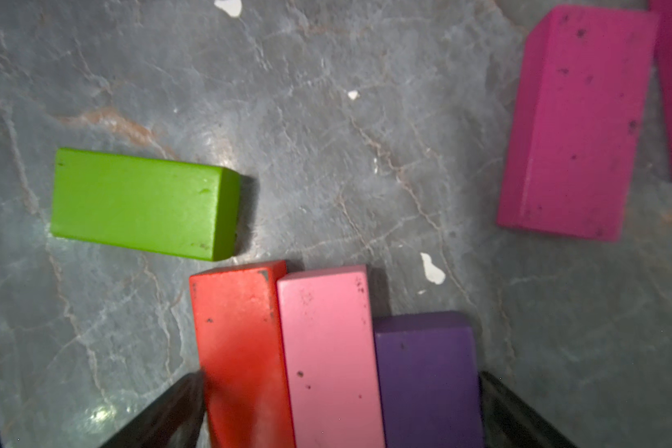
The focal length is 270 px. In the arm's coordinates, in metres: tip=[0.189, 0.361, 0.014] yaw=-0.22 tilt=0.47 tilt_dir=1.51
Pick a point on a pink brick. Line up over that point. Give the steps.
Pink brick: at (327, 358)
Going straight down, the gripper lands at: (340, 386)
Error right in the picture: about -0.003 m
Error up in the picture: about 0.014 m
Picture right, in the arm's axes = (cos(yaw), sin(yaw)) = (cos(-0.22), sin(-0.22)) = (0.976, -0.218)
Picture up, in the arm's axes = (-sin(yaw), cos(yaw)) = (0.218, 0.976)
Move = error right * picture right + error up * picture up = -0.003 * (0.976, -0.218) + 0.014 * (0.218, 0.976) = (0.000, 0.014) m
Target = tip + move = (0.189, 0.361) + (0.000, 0.014) = (0.189, 0.375) m
Length of the move = sqrt(0.000^2 + 0.014^2) = 0.014 m
Lined up before moving (within 0.02 m)? 0.014 < 0.02, so yes
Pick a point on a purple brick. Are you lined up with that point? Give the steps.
Purple brick: at (425, 389)
Going straight down, the gripper lands at: (340, 386)
Error right in the picture: about 0.027 m
Error up in the picture: about 0.005 m
Picture right, in the arm's axes = (cos(yaw), sin(yaw)) = (cos(-0.22), sin(-0.22)) = (0.976, -0.218)
Picture up, in the arm's axes = (-sin(yaw), cos(yaw)) = (0.218, 0.976)
Move = error right * picture right + error up * picture up = 0.027 * (0.976, -0.218) + 0.005 * (0.218, 0.976) = (0.027, -0.001) m
Target = tip + move = (0.189, 0.361) + (0.027, -0.001) = (0.216, 0.360) m
Length of the move = sqrt(0.027^2 + (-0.001)^2) = 0.027 m
Lined up (within 0.02 m)? 0.027 >= 0.02, so no
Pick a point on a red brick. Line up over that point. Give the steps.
Red brick: at (242, 358)
Going straight down, the gripper lands at: (340, 386)
Error right in the picture: about -0.030 m
Error up in the picture: about 0.012 m
Picture right, in the arm's axes = (cos(yaw), sin(yaw)) = (cos(-0.22), sin(-0.22)) = (0.976, -0.218)
Picture up, in the arm's axes = (-sin(yaw), cos(yaw)) = (0.218, 0.976)
Move = error right * picture right + error up * picture up = -0.030 * (0.976, -0.218) + 0.012 * (0.218, 0.976) = (-0.027, 0.018) m
Target = tip + move = (0.189, 0.361) + (-0.027, 0.018) = (0.162, 0.379) m
Length of the move = sqrt((-0.027)^2 + 0.018^2) = 0.032 m
Lined up before moving (within 0.02 m)? 0.032 >= 0.02, so no
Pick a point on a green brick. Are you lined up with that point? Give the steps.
Green brick: at (141, 202)
Going straight down, the gripper lands at: (340, 386)
Error right in the picture: about -0.065 m
Error up in the picture: about 0.058 m
Picture right, in the arm's axes = (cos(yaw), sin(yaw)) = (cos(-0.22), sin(-0.22)) = (0.976, -0.218)
Picture up, in the arm's axes = (-sin(yaw), cos(yaw)) = (0.218, 0.976)
Move = error right * picture right + error up * picture up = -0.065 * (0.976, -0.218) + 0.058 * (0.218, 0.976) = (-0.051, 0.071) m
Target = tip + move = (0.189, 0.361) + (-0.051, 0.071) = (0.138, 0.432) m
Length of the move = sqrt((-0.051)^2 + 0.071^2) = 0.087 m
Lined up (within 0.02 m)? 0.087 >= 0.02, so no
